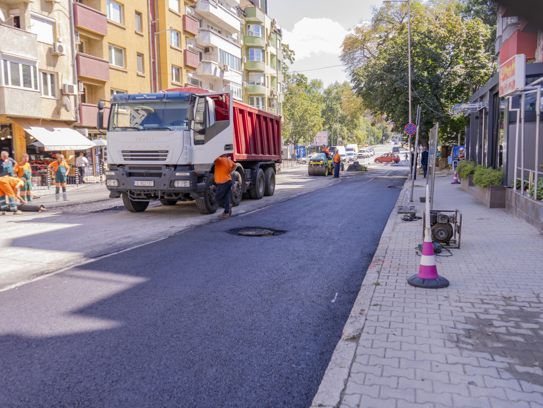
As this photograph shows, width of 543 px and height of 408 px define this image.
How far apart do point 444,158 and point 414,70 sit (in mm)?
10655

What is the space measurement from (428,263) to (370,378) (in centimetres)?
264

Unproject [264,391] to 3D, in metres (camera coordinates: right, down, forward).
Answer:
(-0.05, 1.30, 3.31)

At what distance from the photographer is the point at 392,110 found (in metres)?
34.5

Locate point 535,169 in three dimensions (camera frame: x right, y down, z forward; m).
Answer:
(6.47, -0.85, 11.69)

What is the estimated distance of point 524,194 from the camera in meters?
10.7

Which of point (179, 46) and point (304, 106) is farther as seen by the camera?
point (304, 106)

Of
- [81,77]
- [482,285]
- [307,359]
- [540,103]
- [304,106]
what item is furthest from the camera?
[304,106]

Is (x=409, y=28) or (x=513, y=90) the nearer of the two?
(x=513, y=90)

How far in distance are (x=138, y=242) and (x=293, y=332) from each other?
5.02 metres

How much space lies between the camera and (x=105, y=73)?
2781cm

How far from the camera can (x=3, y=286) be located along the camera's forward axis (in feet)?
19.4

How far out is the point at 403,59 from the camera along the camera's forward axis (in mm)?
33040

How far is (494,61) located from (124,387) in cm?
4189

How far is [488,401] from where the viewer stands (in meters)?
2.98

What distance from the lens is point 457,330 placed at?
4180mm

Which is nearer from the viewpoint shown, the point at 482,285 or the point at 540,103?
the point at 482,285

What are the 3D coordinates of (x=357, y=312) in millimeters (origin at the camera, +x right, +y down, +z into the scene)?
(860, 1090, 4779)

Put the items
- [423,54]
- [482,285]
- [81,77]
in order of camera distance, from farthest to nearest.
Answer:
[423,54], [81,77], [482,285]

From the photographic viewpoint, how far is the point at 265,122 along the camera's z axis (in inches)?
693

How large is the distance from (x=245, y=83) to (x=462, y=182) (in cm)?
3783

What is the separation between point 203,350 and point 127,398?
0.88 metres

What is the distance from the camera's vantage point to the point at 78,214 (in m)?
12.9
